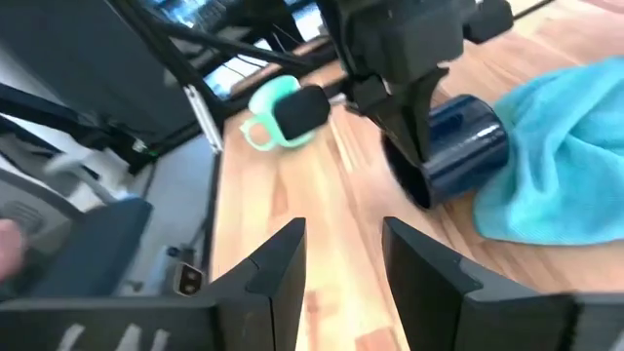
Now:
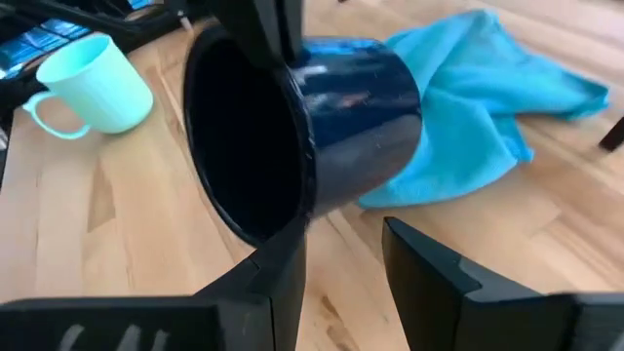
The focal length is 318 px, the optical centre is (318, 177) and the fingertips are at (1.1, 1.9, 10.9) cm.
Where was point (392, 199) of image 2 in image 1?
[510, 234]
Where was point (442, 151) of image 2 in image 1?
[573, 200]
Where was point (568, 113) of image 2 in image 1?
out of view
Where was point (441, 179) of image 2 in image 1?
[567, 226]
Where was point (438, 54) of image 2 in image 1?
[585, 101]
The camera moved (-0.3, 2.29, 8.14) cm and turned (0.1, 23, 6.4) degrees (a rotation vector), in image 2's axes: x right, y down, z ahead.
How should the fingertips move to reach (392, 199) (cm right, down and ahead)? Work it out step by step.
Match in image 1: (510, 234)
Lens distortion: small, but the shift is too small to rely on once the turn is undone
Depth by eye ≈ 24.7 cm
Right of the camera = (x - centre x) · depth / focal length = (392 - 318) · 24.7 / 318 = 5.7 cm
Down from the camera = (y - centre y) · depth / focal length = (199 - 177) · 24.7 / 318 = 1.7 cm
Offset = (right, down, depth) - fingertips = (5.7, 1.7, 24.7) - (1.1, 1.9, 10.9) = (4.6, -0.2, 13.8) cm
Between the fingers? no
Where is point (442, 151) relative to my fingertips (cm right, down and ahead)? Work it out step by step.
Match in image 1: (573, 200)
Lens distortion: small, but the shift is too small to rely on once the turn is undone
Depth by eye ≈ 25.8 cm
Right of the camera = (x - centre x) · depth / focal length = (442 - 318) · 25.8 / 318 = 10.1 cm
Down from the camera = (y - centre y) · depth / focal length = (151 - 177) · 25.8 / 318 = -2.1 cm
Offset = (right, down, depth) - fingertips = (10.1, -2.1, 25.8) - (1.1, 1.9, 10.9) = (9.0, -4.0, 14.9) cm
Between the fingers? no
